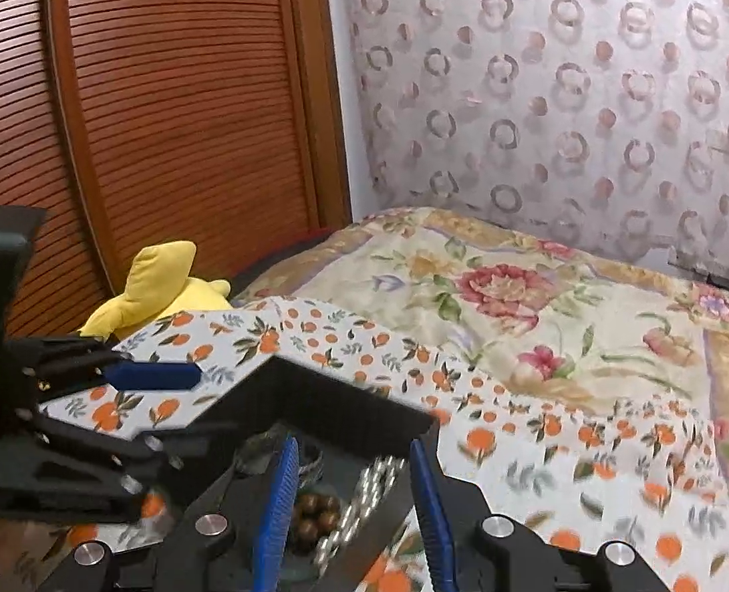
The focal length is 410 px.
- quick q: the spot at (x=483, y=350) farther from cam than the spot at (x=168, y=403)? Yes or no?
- Yes.
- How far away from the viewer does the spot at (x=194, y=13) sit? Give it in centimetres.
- About 79.2 cm.
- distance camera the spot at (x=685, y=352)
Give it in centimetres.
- About 72.9 cm.
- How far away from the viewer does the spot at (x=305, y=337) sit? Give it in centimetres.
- About 68.7 cm.
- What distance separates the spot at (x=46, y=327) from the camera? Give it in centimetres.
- About 70.1 cm.
